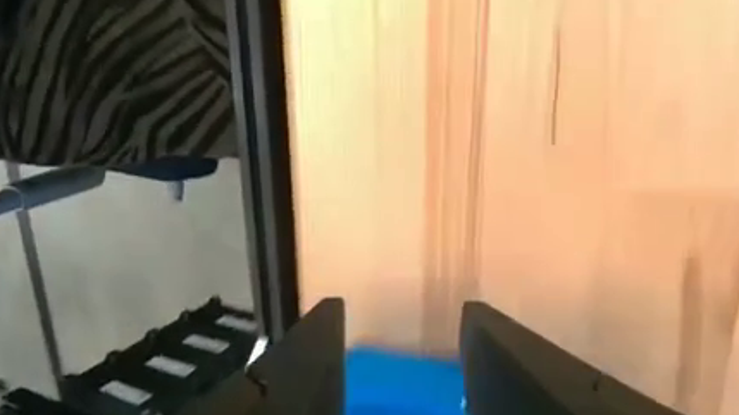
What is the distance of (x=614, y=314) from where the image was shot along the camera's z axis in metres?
0.213

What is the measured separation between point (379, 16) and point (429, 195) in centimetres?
7.5

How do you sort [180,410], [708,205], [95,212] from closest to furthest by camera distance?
[708,205]
[180,410]
[95,212]

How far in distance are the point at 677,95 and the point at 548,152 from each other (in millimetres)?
44

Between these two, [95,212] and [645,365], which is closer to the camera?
[645,365]

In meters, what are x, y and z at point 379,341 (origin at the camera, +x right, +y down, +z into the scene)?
(0.005, 0.065, 0.269)

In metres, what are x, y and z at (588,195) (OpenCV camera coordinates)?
(0.080, -0.004, 0.209)

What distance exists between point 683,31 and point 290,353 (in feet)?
0.561

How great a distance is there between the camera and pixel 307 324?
0.093 metres

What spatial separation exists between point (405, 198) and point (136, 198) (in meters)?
1.150

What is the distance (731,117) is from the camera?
0.603ft

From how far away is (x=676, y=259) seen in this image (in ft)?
0.655

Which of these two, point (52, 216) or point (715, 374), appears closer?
point (715, 374)

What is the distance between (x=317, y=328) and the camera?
91 millimetres

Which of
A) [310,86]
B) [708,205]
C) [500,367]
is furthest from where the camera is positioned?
[310,86]

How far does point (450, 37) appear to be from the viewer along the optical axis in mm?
220

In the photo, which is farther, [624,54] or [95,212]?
[95,212]

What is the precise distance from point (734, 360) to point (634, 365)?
32mm

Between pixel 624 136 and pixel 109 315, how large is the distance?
4.713 ft

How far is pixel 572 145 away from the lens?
207 mm

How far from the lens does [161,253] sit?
126.3 centimetres

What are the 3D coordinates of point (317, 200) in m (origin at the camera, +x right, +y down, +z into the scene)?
(-0.025, -0.003, 0.268)

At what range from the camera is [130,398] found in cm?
38.4
